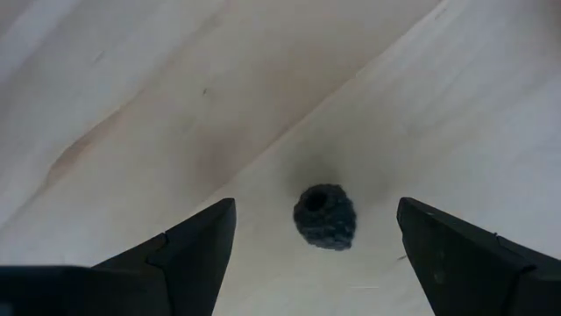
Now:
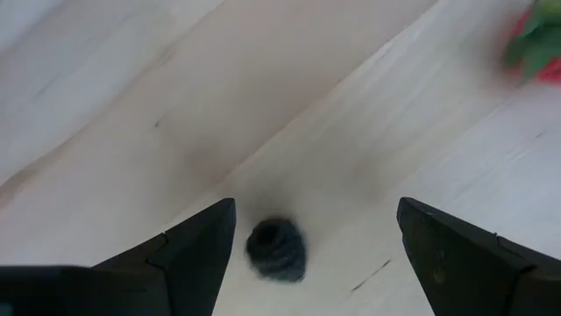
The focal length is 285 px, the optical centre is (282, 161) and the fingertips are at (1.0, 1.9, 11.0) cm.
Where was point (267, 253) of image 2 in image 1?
[316, 218]
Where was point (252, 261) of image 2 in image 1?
[300, 227]
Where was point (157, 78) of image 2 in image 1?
[202, 47]
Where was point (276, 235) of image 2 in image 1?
[326, 201]
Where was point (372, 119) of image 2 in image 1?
[416, 92]
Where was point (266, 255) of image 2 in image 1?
[314, 221]
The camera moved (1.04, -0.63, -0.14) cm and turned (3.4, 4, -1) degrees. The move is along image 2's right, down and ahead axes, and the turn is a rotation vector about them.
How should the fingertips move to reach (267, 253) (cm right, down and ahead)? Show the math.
Same point in image 1: (316, 218)
Lens distortion: small
With the camera's turn undone = (316, 218) rotated by (-3.4, -4, 1) degrees = (295, 236)
Disparity in x = 295 - 267 = 28 px
Pixels from centre = 295 - 282 = 13 px
Depth = (focal length * move right - pixels from centre * move ahead) / disparity = (285 * 1.04 - 13 * (-0.14)) / 28 = (296.4 - (-1.82)) / 28 = 298.22 / 28 = 10.7 cm
Right of the camera = (x - centre x) * depth / focal length = (267 - 282) * 10.7 / 285 = -0.6 cm
Down from the camera = (y - centre y) * depth / focal length = (253 - 161) * 10.7 / 285 = 3.5 cm
From the fingertips = (right, down, depth) - fingertips = (-0.6, 3.5, 10.7) - (1.0, 1.9, 11.0) = (-1.6, 1.6, -0.3) cm
Between the fingers? maybe
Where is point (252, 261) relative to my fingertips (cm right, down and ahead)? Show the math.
Same point in image 1: (300, 227)
Lens distortion: small
With the camera's turn undone = (300, 227) rotated by (-3.4, -4, 1) degrees = (279, 245)
Disparity in x = 279 - 252 = 27 px
Pixels from centre = 279 - 282 = -3 px
Depth = (focal length * move right - pixels from centre * move ahead) / disparity = (285 * 1.04 - (-3) * (-0.14)) / 27 = (296.4 - 0.42) / 27 = 295.98 / 27 = 11.0 cm
Right of the camera = (x - centre x) * depth / focal length = (252 - 282) * 11.0 / 285 = -1.2 cm
Down from the camera = (y - centre y) * depth / focal length = (261 - 161) * 11.0 / 285 = 3.9 cm
From the fingertips = (right, down, depth) - fingertips = (-1.2, 3.9, 11.0) - (1.0, 1.9, 11.0) = (-2.2, 2.0, 0.0) cm
Between the fingers? no
